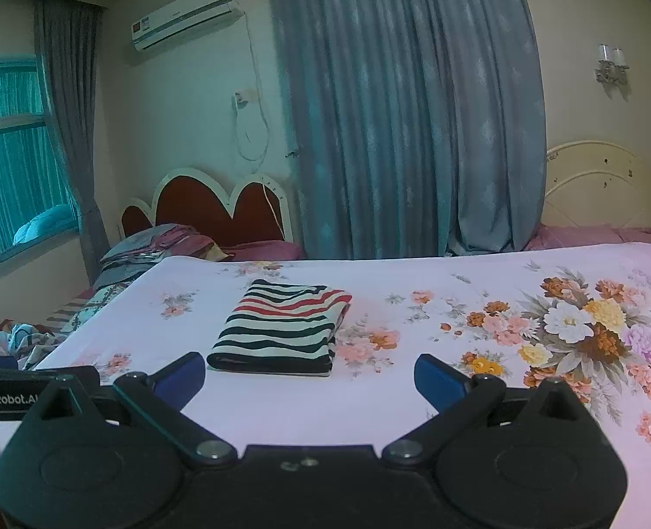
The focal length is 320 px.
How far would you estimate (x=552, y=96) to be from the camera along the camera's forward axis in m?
1.431

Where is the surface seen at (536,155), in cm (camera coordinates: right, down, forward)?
(120.5, -63.1, 149.3)

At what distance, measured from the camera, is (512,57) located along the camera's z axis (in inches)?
52.88

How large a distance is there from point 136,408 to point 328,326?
1.630ft

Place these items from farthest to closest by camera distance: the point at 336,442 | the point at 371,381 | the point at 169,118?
the point at 169,118 > the point at 371,381 > the point at 336,442

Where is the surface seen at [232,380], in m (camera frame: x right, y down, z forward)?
(-0.153, 0.192, 0.500)

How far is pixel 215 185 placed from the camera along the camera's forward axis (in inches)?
80.04

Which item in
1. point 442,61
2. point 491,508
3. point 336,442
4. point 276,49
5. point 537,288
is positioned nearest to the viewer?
point 491,508

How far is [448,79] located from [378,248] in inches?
43.01

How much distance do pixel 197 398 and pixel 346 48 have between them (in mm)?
1852

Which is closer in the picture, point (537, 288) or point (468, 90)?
point (537, 288)

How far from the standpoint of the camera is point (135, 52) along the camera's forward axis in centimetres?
180.0

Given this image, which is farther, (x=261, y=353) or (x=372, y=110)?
(x=372, y=110)

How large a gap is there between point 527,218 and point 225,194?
1889 millimetres

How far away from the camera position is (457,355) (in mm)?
497

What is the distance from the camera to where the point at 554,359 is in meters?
0.435

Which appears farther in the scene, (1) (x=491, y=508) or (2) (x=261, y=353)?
(2) (x=261, y=353)

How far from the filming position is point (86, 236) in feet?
6.162

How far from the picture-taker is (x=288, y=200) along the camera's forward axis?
200.2 centimetres

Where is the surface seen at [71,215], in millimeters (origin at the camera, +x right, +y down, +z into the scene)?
(-1948, -409, 1925)

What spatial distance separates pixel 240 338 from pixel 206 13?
2.111 meters

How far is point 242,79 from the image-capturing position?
5.930 feet

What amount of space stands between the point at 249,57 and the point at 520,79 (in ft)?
5.406
